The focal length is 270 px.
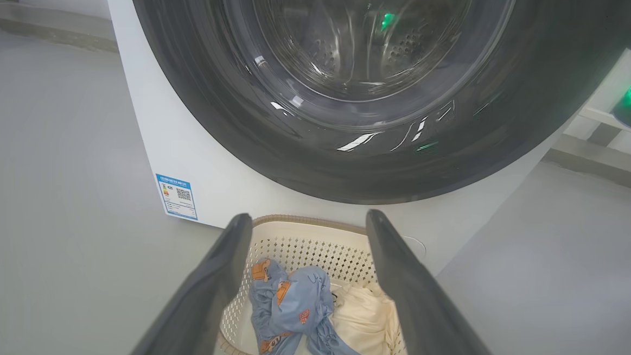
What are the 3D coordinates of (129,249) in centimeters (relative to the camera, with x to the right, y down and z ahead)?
(-36.3, 14.1, 50.8)

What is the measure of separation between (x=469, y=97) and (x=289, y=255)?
0.39 meters

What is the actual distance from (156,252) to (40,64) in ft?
3.64

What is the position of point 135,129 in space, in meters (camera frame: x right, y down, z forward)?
(-0.543, -0.144, 0.802)

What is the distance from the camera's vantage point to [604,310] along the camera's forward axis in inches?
23.14

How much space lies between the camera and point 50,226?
0.51 metres

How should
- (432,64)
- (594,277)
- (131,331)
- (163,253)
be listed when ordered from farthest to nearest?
(594,277) > (163,253) > (131,331) > (432,64)

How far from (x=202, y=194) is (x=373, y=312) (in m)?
0.36

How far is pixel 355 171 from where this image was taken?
0.36 m

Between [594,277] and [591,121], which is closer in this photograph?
[594,277]

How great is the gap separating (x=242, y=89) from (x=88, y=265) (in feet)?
1.45

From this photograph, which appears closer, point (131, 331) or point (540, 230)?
point (131, 331)

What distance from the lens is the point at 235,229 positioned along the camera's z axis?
9.1 centimetres

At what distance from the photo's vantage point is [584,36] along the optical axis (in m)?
0.23

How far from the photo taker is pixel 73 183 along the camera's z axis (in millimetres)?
609

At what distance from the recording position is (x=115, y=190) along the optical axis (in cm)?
61.4

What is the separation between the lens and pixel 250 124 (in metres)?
0.36

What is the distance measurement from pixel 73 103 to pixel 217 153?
78.9 cm

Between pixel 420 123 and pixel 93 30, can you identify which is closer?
pixel 420 123

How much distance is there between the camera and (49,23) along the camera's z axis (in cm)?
116.4

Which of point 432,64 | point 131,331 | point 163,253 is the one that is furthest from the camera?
point 163,253

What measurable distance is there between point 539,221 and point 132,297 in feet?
3.58

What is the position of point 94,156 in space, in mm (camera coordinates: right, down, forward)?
(-580, -55, 689)
